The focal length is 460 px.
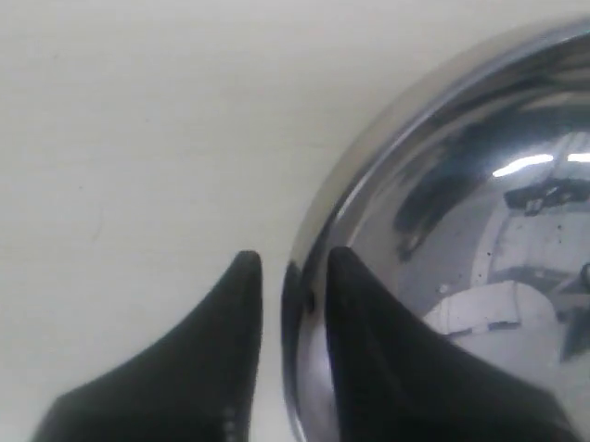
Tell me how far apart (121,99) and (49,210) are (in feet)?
0.147

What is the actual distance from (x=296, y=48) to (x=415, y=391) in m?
0.112

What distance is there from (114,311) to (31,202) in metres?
0.047

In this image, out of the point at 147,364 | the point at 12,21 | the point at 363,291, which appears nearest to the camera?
the point at 147,364

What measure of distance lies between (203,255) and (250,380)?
0.064 m

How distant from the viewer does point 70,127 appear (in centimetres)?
14.5

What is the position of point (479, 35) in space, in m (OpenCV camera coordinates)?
(0.058, -0.059, 0.143)

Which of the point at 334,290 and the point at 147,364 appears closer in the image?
the point at 147,364

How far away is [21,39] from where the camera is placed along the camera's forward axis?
137 mm

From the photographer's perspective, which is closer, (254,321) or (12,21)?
(254,321)

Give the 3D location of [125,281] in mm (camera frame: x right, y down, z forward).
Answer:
(-59, 21, 162)

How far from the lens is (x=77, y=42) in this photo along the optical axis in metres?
0.138

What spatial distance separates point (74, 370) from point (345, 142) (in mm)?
128

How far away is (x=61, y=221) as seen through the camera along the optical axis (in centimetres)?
15.4

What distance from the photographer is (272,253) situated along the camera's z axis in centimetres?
16.2

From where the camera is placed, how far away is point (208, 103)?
0.477 ft

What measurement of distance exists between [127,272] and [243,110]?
0.228ft

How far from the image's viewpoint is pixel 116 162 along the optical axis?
149 millimetres

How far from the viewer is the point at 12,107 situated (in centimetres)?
14.2

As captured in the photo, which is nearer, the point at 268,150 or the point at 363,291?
the point at 363,291

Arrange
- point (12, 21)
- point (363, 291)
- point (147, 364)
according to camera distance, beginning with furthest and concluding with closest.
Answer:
point (12, 21) → point (363, 291) → point (147, 364)

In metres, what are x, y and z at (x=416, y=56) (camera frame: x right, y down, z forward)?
(0.039, -0.053, 0.144)

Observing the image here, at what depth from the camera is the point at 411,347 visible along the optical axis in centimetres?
7.7
